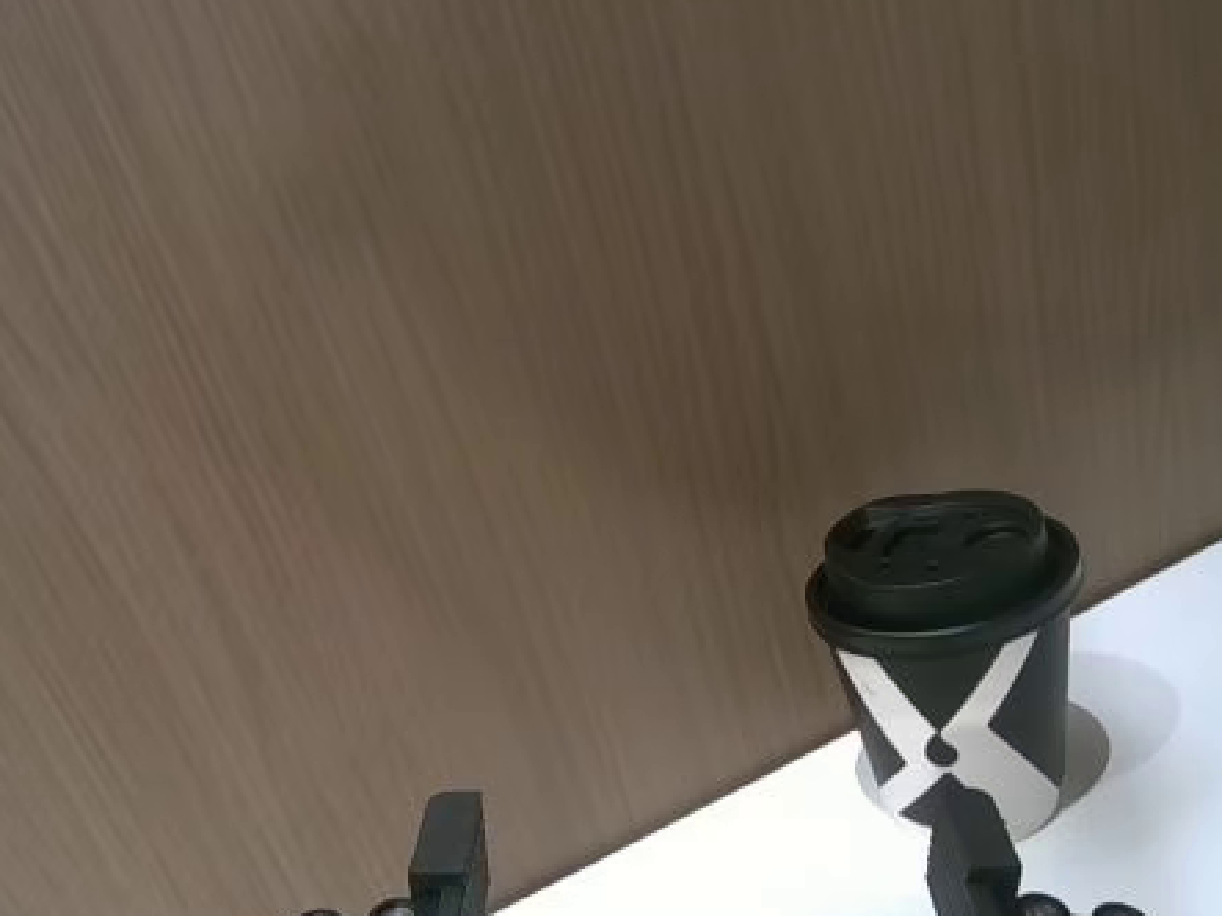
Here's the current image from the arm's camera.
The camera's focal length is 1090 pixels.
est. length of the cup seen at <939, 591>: 12 centimetres
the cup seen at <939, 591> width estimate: 8 centimetres
